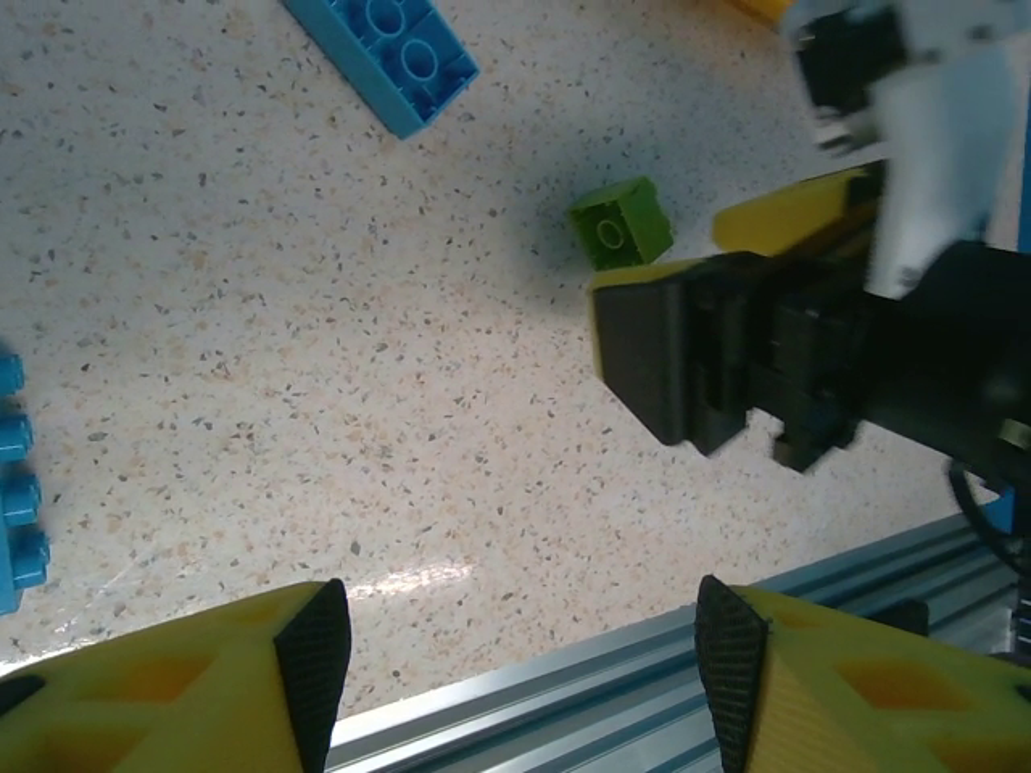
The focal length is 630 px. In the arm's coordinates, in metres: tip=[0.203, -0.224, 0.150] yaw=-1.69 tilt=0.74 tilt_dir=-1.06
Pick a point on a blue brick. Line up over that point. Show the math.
Blue brick: at (23, 543)
Where the gripper would land: (276, 465)
Gap right in the picture ≈ -0.067 m
Gap up in the picture ≈ -0.011 m
Picture right, in the arm's axes = (cos(yaw), sin(yaw)) = (cos(-1.69), sin(-1.69)) = (-0.119, -0.993)
Picture up, in the arm's axes = (-sin(yaw), cos(yaw)) = (0.993, -0.119)
Move = gap right × picture right + gap up × picture up = -0.067 × (-0.119, -0.993) + (-0.011) × (0.993, -0.119) = (-0.003, 0.068) m
Target = tip + move = (0.203, -0.224) + (-0.003, 0.068) = (0.200, -0.156) m
Length of the move = √((-0.003)² + 0.068²) = 0.068 m
Lined up before moving (within 0.02 m)? 0.068 ≥ 0.02, so no
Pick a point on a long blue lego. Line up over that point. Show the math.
Long blue lego: at (395, 49)
Where the gripper would land: (276, 465)
Gap right in the picture ≈ 0.034 m
Gap up in the picture ≈ 0.135 m
Picture right, in the arm's axes = (cos(yaw), sin(yaw)) = (cos(-1.69), sin(-1.69)) = (-0.119, -0.993)
Picture up, in the arm's axes = (-sin(yaw), cos(yaw)) = (0.993, -0.119)
Move = gap right × picture right + gap up × picture up = 0.034 × (-0.119, -0.993) + 0.135 × (0.993, -0.119) = (0.130, -0.050) m
Target = tip + move = (0.203, -0.224) + (0.130, -0.050) = (0.333, -0.274) m
Length of the move = √(0.130² + (-0.050)²) = 0.139 m
Lined up before moving (within 0.02 m)? 0.139 ≥ 0.02, so no
